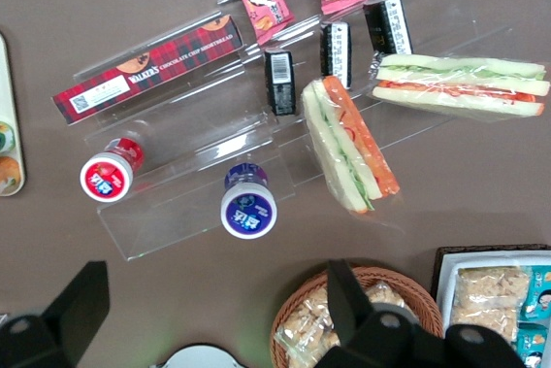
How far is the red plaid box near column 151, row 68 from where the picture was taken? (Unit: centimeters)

about 45cm

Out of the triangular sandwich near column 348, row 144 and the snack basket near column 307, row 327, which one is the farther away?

the snack basket

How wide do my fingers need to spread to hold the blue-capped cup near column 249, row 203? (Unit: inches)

about 2in

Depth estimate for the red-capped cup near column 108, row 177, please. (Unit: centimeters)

about 41cm

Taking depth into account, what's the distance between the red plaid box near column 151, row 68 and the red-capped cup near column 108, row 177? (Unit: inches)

about 5in

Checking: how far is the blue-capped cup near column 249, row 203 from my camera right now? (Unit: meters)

about 0.36m

